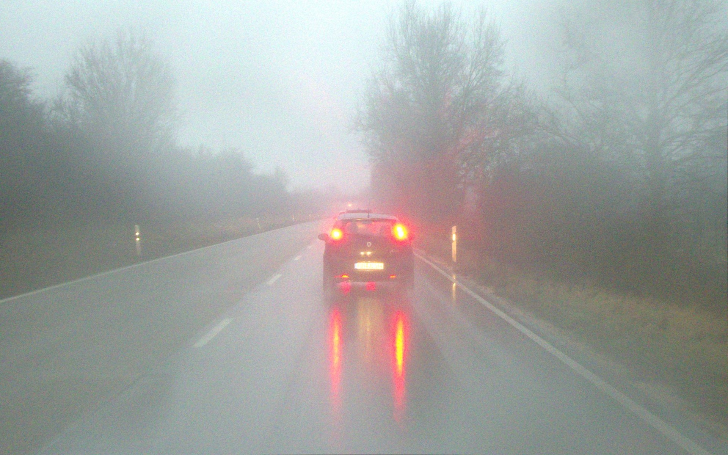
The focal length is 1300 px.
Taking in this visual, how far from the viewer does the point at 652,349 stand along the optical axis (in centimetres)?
1440

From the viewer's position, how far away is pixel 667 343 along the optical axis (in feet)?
49.1

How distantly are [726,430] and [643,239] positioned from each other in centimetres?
2018

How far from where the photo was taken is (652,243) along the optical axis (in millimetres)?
27554

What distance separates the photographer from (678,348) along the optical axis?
14231mm

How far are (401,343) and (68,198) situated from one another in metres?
22.6

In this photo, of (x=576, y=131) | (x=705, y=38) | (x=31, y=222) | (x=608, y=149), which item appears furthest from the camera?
(x=576, y=131)

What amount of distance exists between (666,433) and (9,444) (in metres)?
4.47

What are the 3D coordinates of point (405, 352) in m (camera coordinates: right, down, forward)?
(0.76, 2.24, 22.55)

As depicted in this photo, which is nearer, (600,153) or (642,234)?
(642,234)

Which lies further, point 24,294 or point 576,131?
point 576,131

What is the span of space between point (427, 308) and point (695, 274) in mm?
6167

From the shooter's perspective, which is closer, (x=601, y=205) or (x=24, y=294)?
(x=24, y=294)

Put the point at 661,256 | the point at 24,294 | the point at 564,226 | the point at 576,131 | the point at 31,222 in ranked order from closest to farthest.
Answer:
the point at 24,294 < the point at 661,256 < the point at 564,226 < the point at 31,222 < the point at 576,131

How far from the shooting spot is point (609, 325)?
16.1 meters

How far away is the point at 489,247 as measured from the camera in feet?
126

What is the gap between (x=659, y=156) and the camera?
29118 mm

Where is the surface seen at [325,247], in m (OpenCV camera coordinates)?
(-0.63, 0.44, 22.77)

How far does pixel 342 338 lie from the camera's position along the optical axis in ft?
74.1

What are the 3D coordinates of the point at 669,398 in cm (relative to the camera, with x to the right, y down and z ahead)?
(260, 147, 1099)

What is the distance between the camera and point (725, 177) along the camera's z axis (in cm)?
2664

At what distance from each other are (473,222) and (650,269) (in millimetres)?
11451

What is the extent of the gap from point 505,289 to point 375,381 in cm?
461
